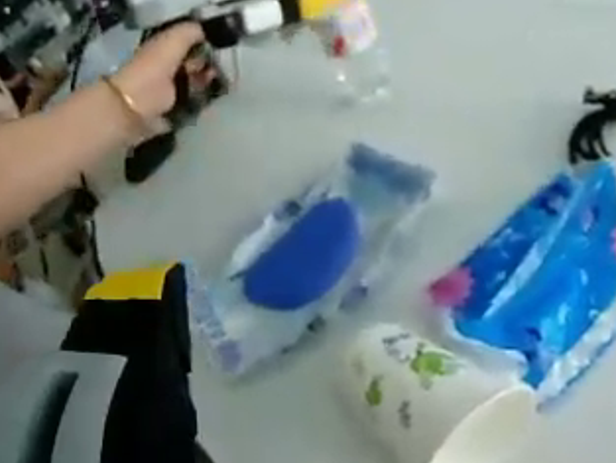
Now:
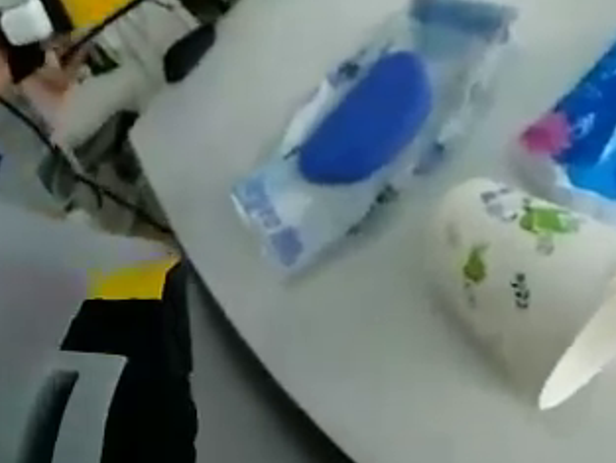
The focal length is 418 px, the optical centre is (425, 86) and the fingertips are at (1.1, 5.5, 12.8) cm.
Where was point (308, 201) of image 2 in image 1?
[249, 320]
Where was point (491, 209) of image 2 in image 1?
[390, 351]
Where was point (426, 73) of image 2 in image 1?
[356, 221]
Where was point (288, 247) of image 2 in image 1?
[230, 356]
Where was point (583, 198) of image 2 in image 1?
[468, 345]
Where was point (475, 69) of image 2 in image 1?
[396, 224]
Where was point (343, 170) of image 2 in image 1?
[280, 299]
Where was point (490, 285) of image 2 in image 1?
[384, 408]
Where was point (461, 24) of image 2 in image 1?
[388, 181]
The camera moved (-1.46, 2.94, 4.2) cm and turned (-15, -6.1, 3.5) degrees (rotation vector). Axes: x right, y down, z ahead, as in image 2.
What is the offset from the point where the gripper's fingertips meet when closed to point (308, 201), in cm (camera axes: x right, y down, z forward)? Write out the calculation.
In image 1: (249, 320)
Lens distortion: too large to triangulate
Depth ≈ 24.6 cm
Right of the camera ≈ -7.3 cm
Down from the camera ≈ 7.2 cm
From the fingertips = (right, down, depth) − fingertips = (-7.3, 7.2, 24.6) − (1.1, 5.5, 12.8) = (-8.4, 1.7, 11.8) cm
If I closed now, would that point be between the fingertips? no
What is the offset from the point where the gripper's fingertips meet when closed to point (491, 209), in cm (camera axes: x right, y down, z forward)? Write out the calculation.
In image 1: (390, 351)
Lens distortion: too large to triangulate
Depth ≈ 14.4 cm
Right of the camera ≈ 2.3 cm
Down from the camera ≈ 4.4 cm
From the fingertips = (right, down, depth) − fingertips = (2.3, 4.4, 14.4) − (1.1, 5.5, 12.8) = (1.2, -1.1, 1.6) cm
If I closed now, would that point be between the fingertips? no
